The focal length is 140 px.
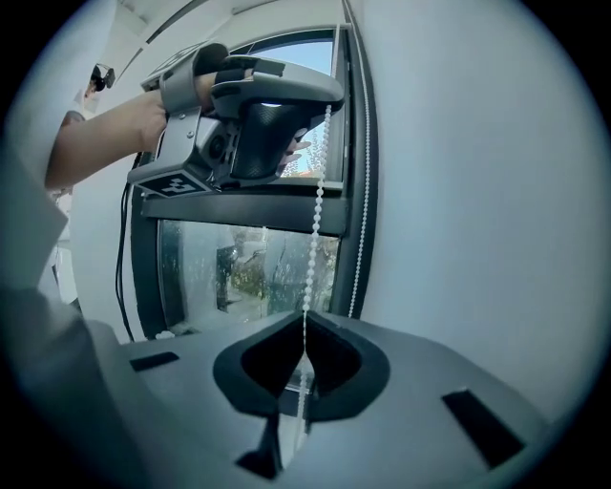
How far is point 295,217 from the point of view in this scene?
26.0cm

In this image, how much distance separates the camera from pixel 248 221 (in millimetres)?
278

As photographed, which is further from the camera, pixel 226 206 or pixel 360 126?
pixel 226 206

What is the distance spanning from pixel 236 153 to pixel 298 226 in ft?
0.56

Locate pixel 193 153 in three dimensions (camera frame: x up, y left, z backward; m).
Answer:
(0.054, 0.068, -0.066)

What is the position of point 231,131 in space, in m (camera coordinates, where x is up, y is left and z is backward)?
(0.094, 0.063, -0.096)

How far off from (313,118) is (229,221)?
25.6 centimetres

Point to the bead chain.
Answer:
(319, 192)

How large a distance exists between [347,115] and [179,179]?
0.30 m

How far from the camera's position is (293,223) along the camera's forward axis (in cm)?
26.2

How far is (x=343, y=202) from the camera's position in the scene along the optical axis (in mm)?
243

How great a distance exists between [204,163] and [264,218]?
0.633 ft

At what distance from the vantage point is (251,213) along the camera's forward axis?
0.28 metres

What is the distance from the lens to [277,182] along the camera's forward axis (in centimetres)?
24.7

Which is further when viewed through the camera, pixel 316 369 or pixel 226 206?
pixel 226 206

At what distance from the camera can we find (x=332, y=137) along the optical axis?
0.743 ft

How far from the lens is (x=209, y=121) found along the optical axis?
0.07m

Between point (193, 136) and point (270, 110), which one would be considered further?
point (270, 110)
